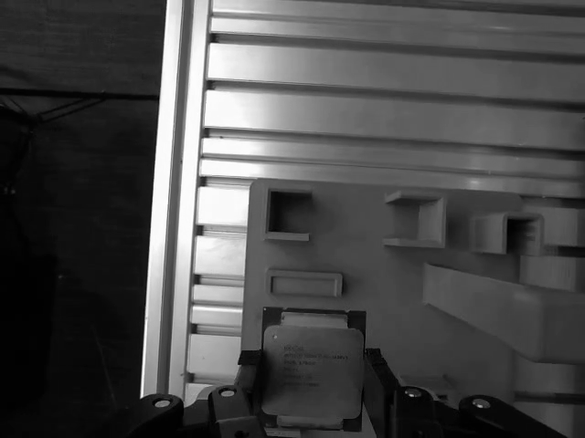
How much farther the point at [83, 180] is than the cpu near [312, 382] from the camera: 39.0 inches.
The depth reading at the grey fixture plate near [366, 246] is 11.3 inches.
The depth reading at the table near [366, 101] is 11.7 inches.
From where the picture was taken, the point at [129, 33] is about 46.0 inches away.
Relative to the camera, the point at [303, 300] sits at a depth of 11.2 inches.
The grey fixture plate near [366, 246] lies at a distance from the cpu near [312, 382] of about 6.0 inches.
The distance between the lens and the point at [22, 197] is 44.9 inches.
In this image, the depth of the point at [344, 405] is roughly 5.9 inches.
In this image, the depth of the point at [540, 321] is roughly 5.8 inches.
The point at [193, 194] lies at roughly 11.6 inches from the camera.
